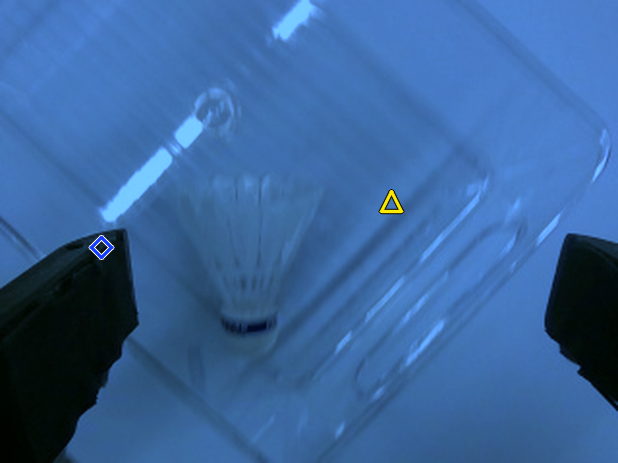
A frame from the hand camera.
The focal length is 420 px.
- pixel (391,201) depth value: 21.0 cm
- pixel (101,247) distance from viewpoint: 7.9 cm
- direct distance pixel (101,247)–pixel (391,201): 15.4 cm
